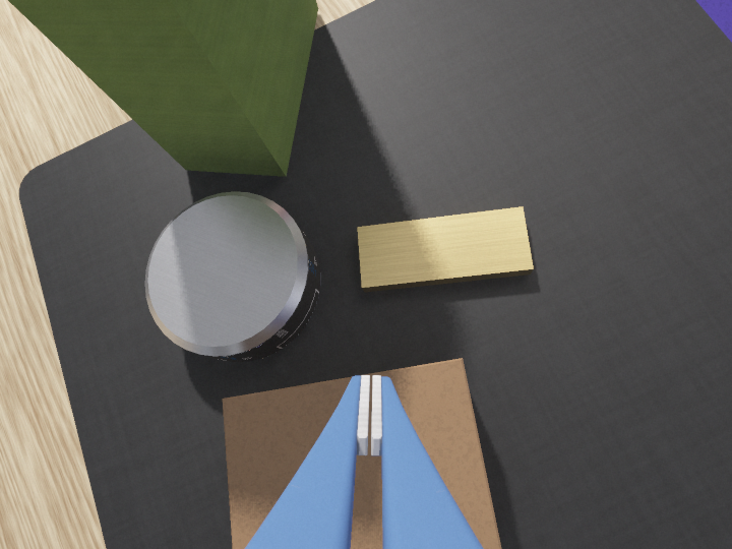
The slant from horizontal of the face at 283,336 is 90°.
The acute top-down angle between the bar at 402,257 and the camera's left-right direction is 4°.
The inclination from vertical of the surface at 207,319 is 90°.
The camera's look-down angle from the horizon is 72°.
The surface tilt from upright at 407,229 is 90°.
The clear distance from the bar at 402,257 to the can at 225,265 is 2.2 cm.
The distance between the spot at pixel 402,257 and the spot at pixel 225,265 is 8.9 cm.
